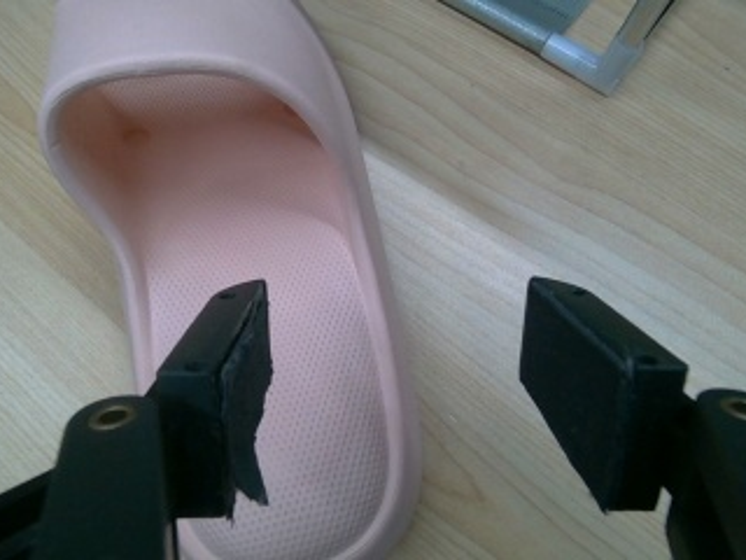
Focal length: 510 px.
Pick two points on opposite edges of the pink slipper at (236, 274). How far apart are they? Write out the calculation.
Real size ≈ 8.7 cm
Edges: (125, 300), (382, 242)
Apparent size = √((382 − 125)² + (300 − 242)²) = 263 px
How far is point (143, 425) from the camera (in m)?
0.064
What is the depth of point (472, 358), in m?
0.187
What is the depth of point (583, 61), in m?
0.218
